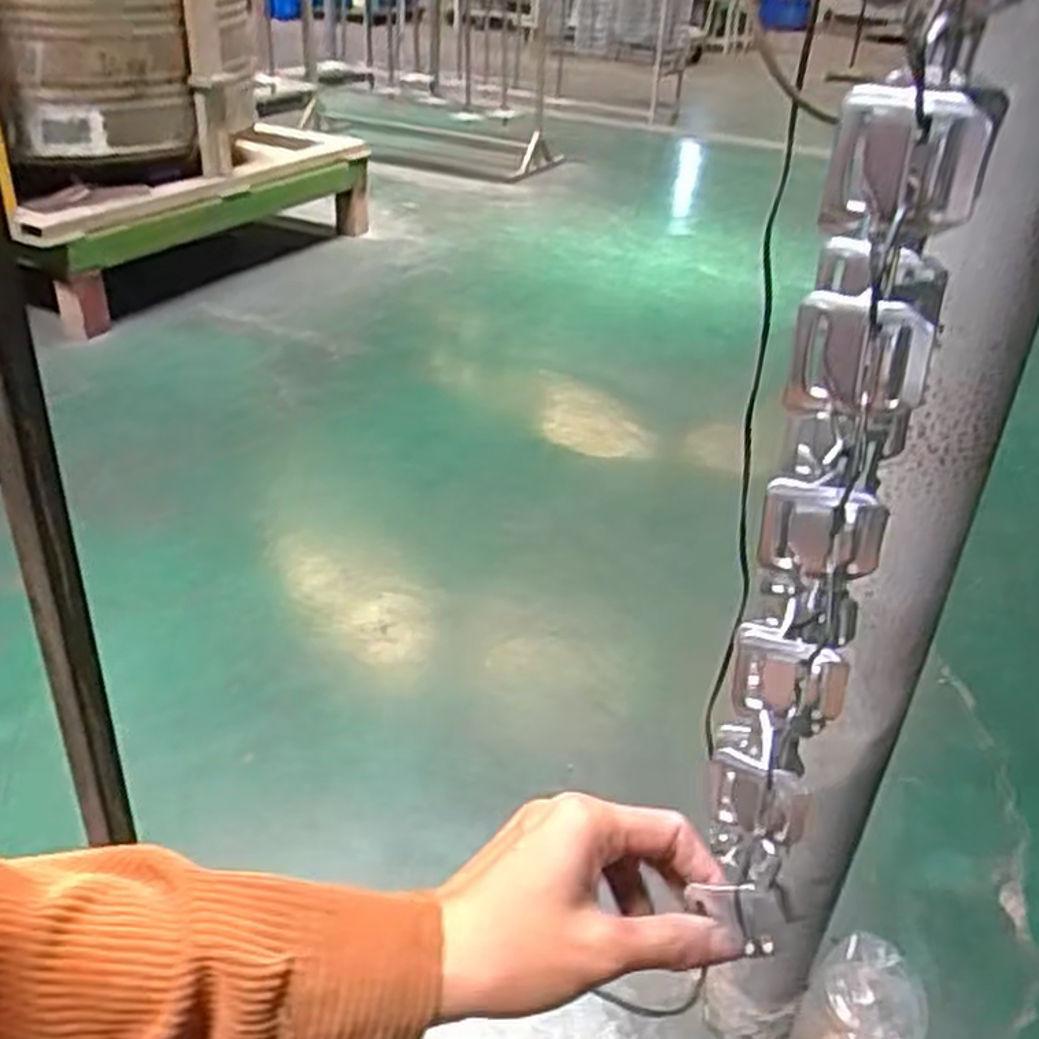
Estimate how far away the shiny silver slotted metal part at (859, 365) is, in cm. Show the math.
Edges: (792, 349), (933, 349)
Real span ≈ 3.8 cm
Span in pixels = 933 - 792 = 141 px
Focal length ≈ 980 px
Distance from the camera = focal length × real span / span in pixels = 980 × 3.8 / 141 = 26.4 cm
